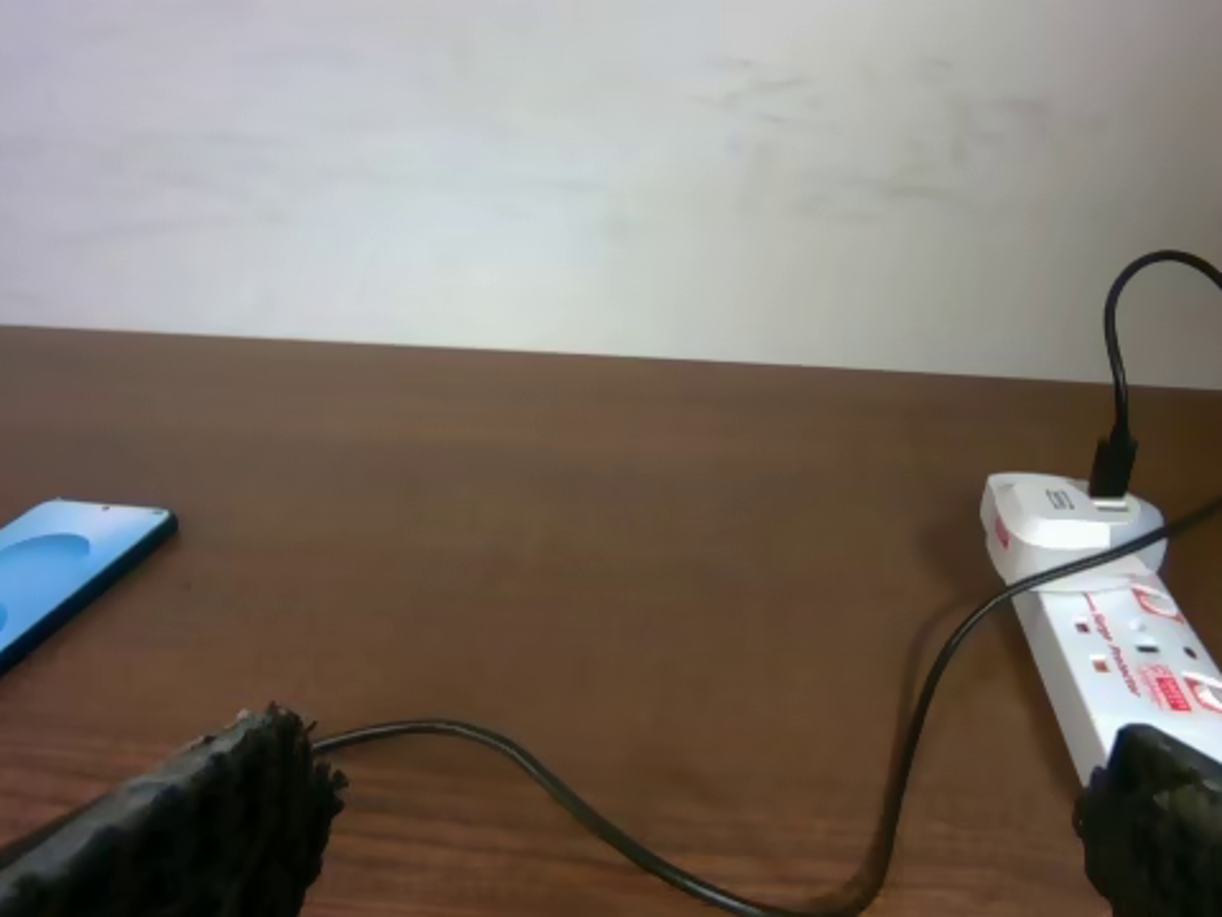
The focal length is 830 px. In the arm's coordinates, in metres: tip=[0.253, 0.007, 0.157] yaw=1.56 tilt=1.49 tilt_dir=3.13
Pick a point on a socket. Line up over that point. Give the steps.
Socket: pixel (1129, 648)
Where the gripper would land: below the image
Gap right in the image ~ 0.169 m
Gap up in the image ~ 0.185 m
Image right, in the arm's axes = (cos(yaw), sin(yaw)) = (cos(1.56), sin(1.56)) = (0.011, 1.000)
Image up, in the arm's axes = (-sin(yaw), cos(yaw)) = (-1.000, 0.011)
Move = gap right * image right + gap up * image up = 0.169 * (0.011, 1.000) + 0.185 * (-1.000, 0.011) = (-0.183, 0.171) m
New position = tip + move = (0.253, 0.007) + (-0.183, 0.171) = (0.070, 0.178) m
Length of the move = sqrt((-0.183)**2 + 0.171**2) = 0.250 m
Already lined up (within 0.02 m)? 0.250 >= 0.02, so no
